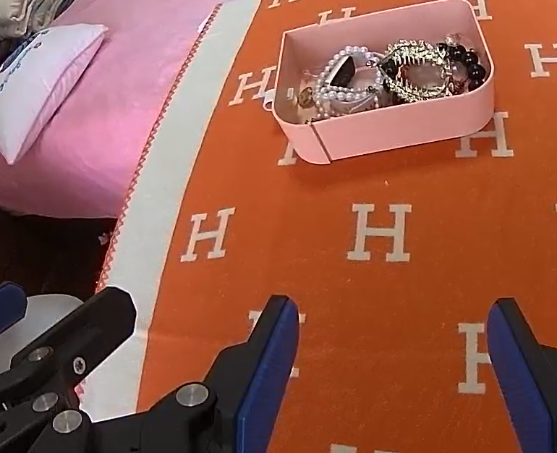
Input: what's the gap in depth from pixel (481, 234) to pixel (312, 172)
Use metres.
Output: approximately 0.085 m
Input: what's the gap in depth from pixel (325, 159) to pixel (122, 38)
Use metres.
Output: approximately 0.609 m
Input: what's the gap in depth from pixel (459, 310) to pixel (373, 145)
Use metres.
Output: approximately 0.076 m
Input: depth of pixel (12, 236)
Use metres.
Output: approximately 1.259 m
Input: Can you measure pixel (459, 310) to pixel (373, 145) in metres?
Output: approximately 0.144 m
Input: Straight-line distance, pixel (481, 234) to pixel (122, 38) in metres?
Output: approximately 0.972 m
